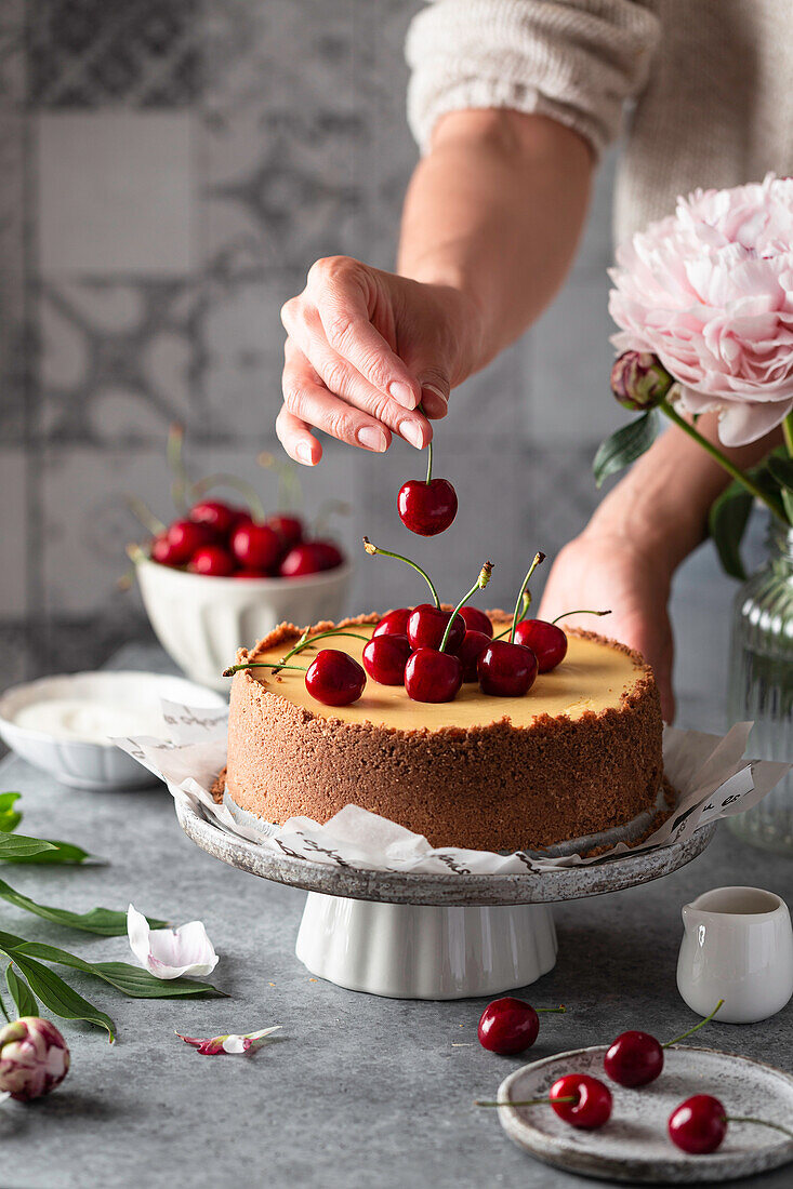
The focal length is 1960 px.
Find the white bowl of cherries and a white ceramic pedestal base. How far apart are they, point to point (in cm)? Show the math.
White bowl of cherries: pixel (232, 577), depth: about 124.9 cm
White ceramic pedestal base: pixel (426, 947), depth: about 80.9 cm
Difference across the image: about 19.6 cm
Depth difference = 124.9 - 80.9 = 44.0 cm
Straight-line distance = sqrt(difference across the image^2 + depth difference^2) = sqrt(19.6^2 + 44.0^2) = 48.2 cm
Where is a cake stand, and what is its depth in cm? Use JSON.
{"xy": [434, 914], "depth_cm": 80.6}
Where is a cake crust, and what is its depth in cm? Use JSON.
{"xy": [448, 764], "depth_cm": 76.9}
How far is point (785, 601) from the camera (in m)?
0.925
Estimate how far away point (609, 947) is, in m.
0.860
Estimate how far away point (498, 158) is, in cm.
109.2
